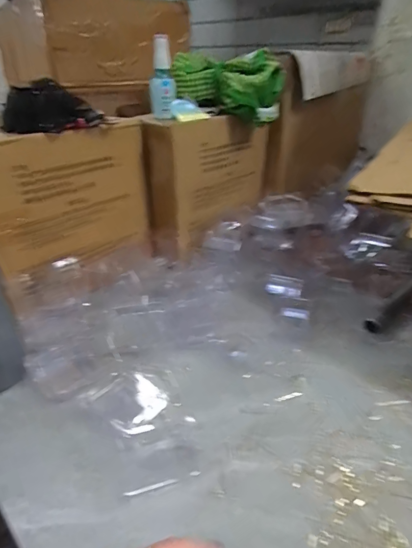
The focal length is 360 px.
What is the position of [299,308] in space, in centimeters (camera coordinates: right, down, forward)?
(15.6, 5.8, 59.4)

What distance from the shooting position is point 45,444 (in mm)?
390

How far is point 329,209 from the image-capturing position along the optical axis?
31.38 inches

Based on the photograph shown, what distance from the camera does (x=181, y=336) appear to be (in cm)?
52.2

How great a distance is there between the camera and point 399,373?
0.486 metres

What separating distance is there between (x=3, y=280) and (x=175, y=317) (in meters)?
0.253

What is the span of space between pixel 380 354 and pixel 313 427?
0.591 ft

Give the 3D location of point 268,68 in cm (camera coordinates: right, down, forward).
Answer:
(10.7, -35.5, 61.6)

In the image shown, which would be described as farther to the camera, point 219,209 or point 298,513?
point 219,209

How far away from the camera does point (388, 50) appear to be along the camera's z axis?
873 millimetres

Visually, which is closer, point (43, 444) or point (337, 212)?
point (43, 444)

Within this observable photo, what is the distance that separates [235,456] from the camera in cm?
37.5

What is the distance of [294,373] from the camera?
0.476 metres

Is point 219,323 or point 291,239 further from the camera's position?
point 291,239

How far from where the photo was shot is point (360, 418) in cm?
41.8

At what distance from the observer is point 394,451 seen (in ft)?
1.254

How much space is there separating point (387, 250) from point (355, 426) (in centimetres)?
40.4

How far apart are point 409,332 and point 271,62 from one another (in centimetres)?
50.0

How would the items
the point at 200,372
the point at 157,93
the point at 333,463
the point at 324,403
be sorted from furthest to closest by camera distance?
1. the point at 157,93
2. the point at 200,372
3. the point at 324,403
4. the point at 333,463

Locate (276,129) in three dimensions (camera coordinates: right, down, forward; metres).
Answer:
(0.150, -0.306, 0.754)

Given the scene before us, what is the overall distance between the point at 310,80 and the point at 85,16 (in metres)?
0.438

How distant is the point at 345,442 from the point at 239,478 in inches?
4.99

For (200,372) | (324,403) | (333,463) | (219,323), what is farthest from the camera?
(219,323)
